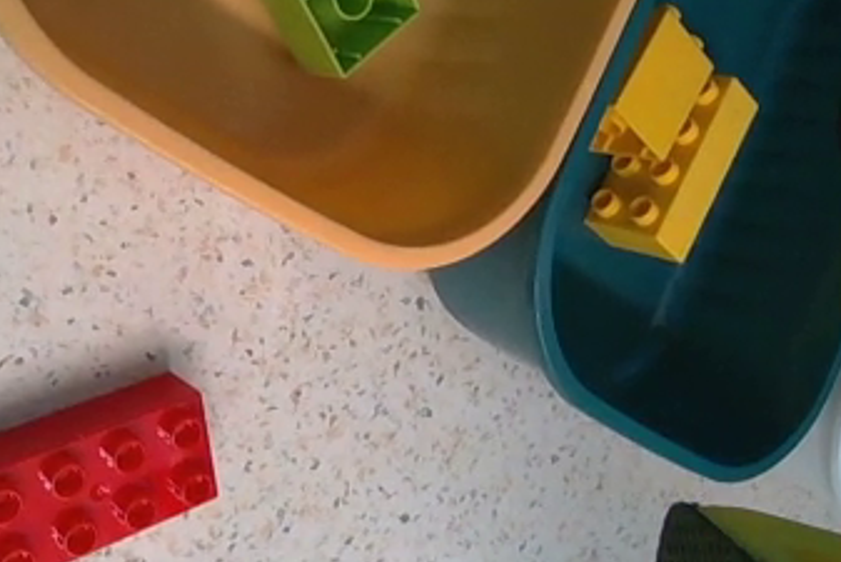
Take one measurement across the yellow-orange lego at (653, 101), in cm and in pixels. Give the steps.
True span ≈ 4.3 cm
Edge pixels: (627, 153), (689, 34)
Apparent span = √((689 − 627)² + (153 − 34)²) = 134 px
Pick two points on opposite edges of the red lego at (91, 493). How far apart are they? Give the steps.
True span ≈ 3.6 cm
Edge pixels: (62, 410), (110, 544)
Apparent span = √((110 − 62)² + (544 − 410)²) = 142 px
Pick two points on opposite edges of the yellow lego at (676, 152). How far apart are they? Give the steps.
True span ≈ 6.3 cm
Edge pixels: (629, 247), (713, 80)
Apparent span = √((713 − 629)² + (247 − 80)²) = 187 px
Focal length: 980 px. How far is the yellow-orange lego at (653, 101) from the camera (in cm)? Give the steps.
Depth = focal length × true span / apparent span = 980 × 4.3 / 134 = 31.4 cm
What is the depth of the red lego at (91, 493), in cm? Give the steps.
Depth = focal length × true span / apparent span = 980 × 3.6 / 142 = 24.8 cm
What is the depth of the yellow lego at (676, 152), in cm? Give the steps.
Depth = focal length × true span / apparent span = 980 × 6.3 / 187 = 33.0 cm
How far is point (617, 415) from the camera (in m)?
0.27
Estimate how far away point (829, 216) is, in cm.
35.4
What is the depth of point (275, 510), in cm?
29.5
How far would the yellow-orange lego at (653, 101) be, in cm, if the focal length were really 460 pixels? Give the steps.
Depth = focal length × true span / apparent span = 460 × 4.3 / 134 = 14.8 cm
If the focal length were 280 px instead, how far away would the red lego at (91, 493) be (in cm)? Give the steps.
Depth = focal length × true span / apparent span = 280 × 3.6 / 142 = 7.1 cm
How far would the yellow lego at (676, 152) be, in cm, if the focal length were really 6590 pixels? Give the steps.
Depth = focal length × true span / apparent span = 6590 × 6.3 / 187 = 222.0 cm
